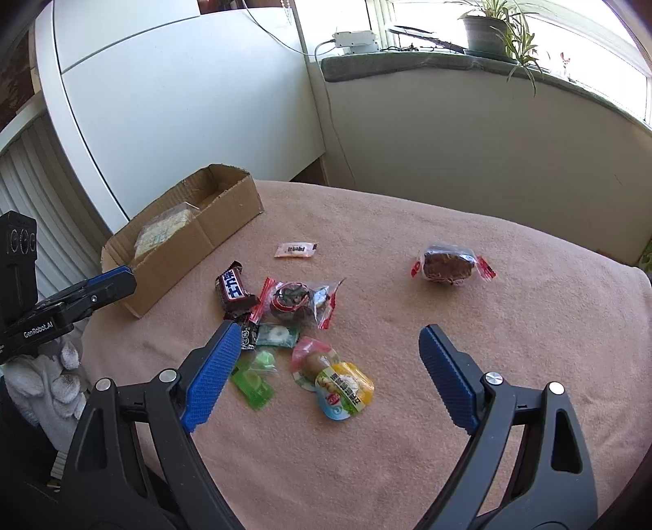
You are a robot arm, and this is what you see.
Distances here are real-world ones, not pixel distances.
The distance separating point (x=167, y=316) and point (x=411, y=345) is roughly 27 cm.
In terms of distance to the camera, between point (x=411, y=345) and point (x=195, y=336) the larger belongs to point (x=195, y=336).
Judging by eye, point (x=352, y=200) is 34 cm from the camera.
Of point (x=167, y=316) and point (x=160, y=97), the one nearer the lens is point (x=167, y=316).
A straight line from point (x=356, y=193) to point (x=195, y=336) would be 28 cm long.
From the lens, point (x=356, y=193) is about 35 cm away.
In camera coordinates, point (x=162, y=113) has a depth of 33 cm.
